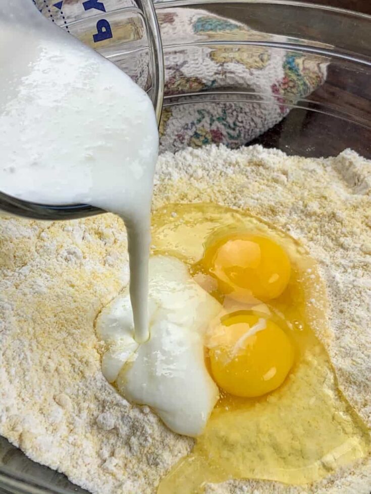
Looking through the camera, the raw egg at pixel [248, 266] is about 35 cm away.
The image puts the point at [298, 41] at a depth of 40 cm.
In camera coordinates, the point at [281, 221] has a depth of 38 cm.
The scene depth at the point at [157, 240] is 38 cm.
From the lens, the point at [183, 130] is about 41 cm away.
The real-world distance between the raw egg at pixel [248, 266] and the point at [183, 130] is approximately 9 cm.
